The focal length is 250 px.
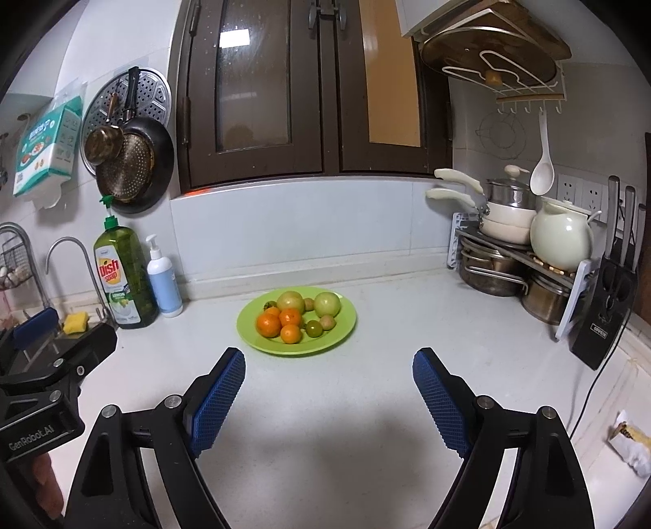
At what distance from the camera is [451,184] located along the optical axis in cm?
60.3

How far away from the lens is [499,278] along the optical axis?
0.478 m

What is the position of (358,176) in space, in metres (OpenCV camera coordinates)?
(0.074, -0.264, 0.599)

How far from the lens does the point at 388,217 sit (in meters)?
0.603

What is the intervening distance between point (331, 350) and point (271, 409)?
5.69 inches

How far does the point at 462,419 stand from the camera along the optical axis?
0.215 feet

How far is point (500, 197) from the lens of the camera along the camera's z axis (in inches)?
18.88

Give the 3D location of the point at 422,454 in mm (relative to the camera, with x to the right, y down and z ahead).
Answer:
(104, 194, 215)

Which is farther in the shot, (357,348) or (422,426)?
(357,348)

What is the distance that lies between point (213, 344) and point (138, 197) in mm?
363

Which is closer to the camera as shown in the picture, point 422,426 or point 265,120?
point 422,426

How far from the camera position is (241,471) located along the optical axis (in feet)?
0.657

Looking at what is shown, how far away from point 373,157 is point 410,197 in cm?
14.3

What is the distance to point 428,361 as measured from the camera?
3.96 inches

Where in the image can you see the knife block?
[607,309]

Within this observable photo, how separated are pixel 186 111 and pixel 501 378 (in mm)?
839

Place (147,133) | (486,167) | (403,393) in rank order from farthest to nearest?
(486,167) → (147,133) → (403,393)

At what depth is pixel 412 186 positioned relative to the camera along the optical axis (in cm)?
58.2
